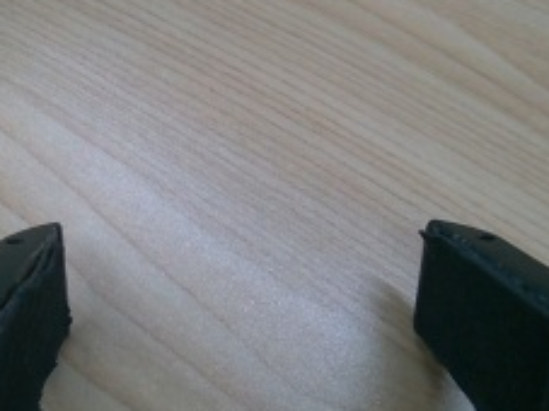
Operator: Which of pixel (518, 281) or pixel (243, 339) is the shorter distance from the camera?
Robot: Pixel (518, 281).
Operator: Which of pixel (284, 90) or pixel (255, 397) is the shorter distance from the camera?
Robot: Pixel (255, 397).
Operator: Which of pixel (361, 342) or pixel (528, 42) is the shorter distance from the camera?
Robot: Pixel (361, 342).
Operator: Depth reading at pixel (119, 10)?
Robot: 149 mm.
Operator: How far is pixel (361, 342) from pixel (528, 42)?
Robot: 104 mm.
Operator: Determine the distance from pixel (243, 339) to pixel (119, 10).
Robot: 103 mm.
